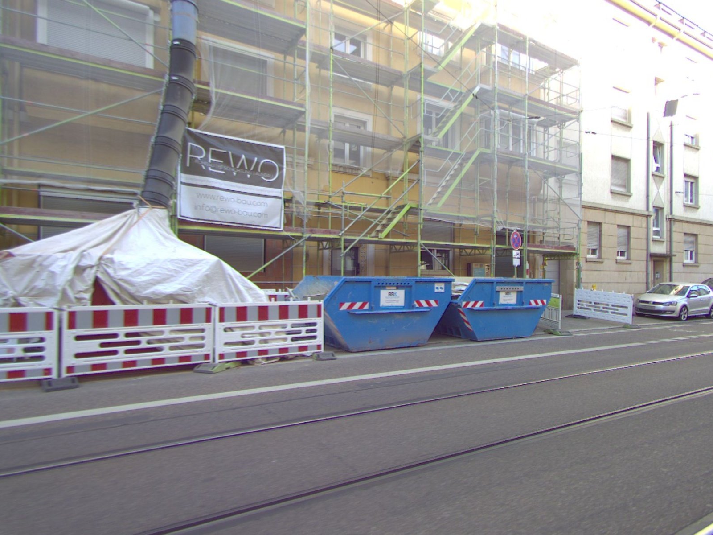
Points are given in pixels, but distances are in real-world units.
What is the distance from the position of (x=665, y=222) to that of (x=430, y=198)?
59.5 feet

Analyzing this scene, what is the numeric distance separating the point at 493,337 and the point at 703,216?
23.6 meters

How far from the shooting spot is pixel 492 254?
17.3 meters

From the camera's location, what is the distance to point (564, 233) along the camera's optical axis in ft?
64.0

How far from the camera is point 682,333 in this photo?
11486 mm

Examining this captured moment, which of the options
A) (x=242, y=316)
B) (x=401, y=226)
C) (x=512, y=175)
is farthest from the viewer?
(x=512, y=175)

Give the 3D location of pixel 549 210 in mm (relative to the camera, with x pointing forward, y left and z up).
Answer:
(16031, -7032, 1999)

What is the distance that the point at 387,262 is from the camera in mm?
14168

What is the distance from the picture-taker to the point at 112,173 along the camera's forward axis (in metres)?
10.4

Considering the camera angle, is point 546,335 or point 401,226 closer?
point 546,335

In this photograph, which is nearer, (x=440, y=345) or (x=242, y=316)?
(x=242, y=316)

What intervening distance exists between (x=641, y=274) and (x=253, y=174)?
2134 cm

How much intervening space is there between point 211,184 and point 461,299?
639 cm

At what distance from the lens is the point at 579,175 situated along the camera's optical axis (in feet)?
65.8

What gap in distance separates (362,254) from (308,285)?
13.5 feet

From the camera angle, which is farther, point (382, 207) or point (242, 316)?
point (382, 207)

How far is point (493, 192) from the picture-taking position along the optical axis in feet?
56.4

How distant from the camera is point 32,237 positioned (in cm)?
967

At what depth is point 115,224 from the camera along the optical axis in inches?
293

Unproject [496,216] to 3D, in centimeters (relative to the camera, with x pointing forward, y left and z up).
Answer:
(1586, -504, 176)

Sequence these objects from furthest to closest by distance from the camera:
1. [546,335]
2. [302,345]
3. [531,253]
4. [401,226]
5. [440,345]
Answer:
[531,253] > [401,226] > [546,335] > [440,345] > [302,345]

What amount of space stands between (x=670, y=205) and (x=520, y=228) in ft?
49.6

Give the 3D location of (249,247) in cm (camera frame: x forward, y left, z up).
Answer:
(1229, 300, 54)
